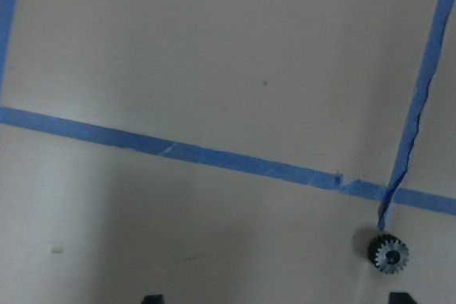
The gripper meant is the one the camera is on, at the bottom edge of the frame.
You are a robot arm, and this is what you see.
How far must you still advance to be level with the gear at <388, 252>?
Options: 9 millimetres | 33 millimetres | 63 millimetres | 17 millimetres
63 millimetres

Which direction and how far sideways to align the fingertips with the gear at <388, 252>?
Options: right: 74 millimetres | left: 74 millimetres
right: 74 millimetres

